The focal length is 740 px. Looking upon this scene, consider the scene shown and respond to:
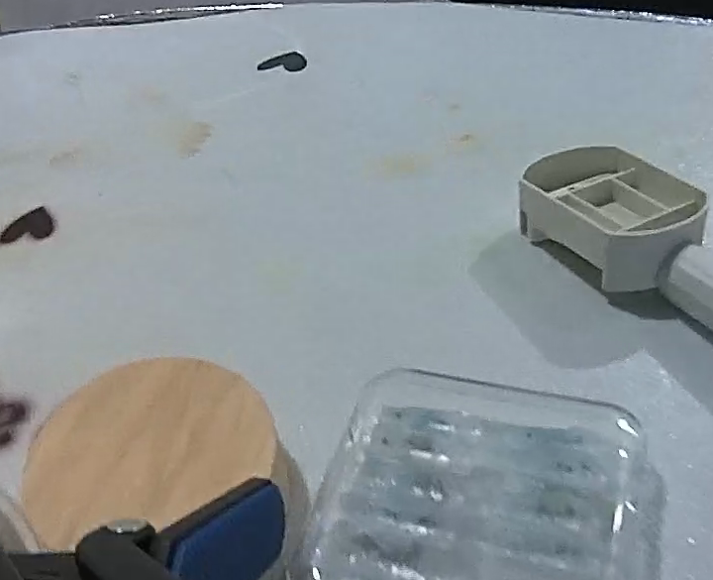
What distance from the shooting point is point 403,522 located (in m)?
0.17

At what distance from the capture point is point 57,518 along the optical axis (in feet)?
0.48

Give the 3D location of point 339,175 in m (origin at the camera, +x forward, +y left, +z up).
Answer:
(0.299, 0.008, 0.046)

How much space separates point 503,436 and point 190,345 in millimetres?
101

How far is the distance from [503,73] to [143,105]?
18.9 cm

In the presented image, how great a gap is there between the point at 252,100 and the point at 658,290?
0.733 ft

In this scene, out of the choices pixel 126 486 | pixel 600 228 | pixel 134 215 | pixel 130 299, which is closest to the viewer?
pixel 126 486

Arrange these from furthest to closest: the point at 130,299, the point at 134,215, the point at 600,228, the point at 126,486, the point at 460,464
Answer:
the point at 134,215
the point at 130,299
the point at 600,228
the point at 460,464
the point at 126,486

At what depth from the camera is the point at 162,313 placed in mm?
241

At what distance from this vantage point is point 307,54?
1.326 ft

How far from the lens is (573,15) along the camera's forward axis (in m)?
0.43

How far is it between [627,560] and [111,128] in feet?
1.01

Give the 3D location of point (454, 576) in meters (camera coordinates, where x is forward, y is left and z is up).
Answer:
(0.158, -0.020, -0.065)

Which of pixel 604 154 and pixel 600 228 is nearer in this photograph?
pixel 600 228

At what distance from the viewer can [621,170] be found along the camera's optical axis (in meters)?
0.26

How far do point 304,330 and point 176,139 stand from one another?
0.499 ft

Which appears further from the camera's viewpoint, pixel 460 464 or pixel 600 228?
pixel 600 228

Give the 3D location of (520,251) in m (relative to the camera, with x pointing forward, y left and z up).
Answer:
(0.250, -0.056, 0.013)

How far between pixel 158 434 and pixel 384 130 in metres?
0.20

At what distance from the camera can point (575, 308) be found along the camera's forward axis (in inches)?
8.85

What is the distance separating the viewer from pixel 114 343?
23.1 cm

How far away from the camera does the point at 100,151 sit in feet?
1.11

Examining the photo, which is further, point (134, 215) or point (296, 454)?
point (134, 215)
